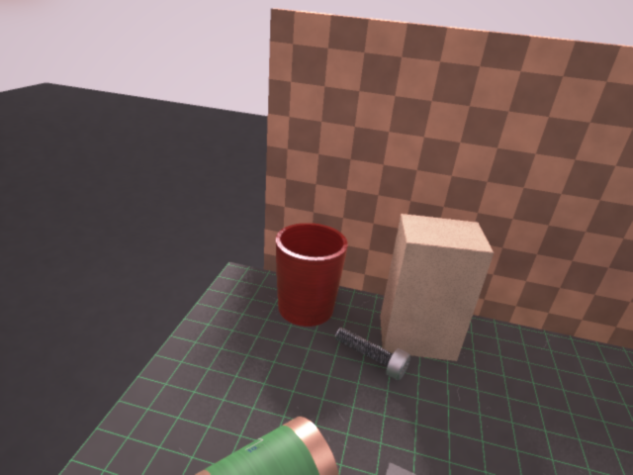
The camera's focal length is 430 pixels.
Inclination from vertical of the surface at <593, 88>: 0 degrees
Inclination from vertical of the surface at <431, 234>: 90 degrees
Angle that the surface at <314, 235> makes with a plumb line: 3 degrees
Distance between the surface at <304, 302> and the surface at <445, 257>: 0.169 m
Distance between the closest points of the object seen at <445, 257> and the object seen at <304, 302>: 0.054 m
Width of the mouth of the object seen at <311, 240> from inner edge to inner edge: 0.074 m
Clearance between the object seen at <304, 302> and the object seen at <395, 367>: 0.032 m
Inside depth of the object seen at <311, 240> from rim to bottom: 0.099 m
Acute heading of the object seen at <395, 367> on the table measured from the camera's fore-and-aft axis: 59 degrees
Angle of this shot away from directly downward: 60 degrees
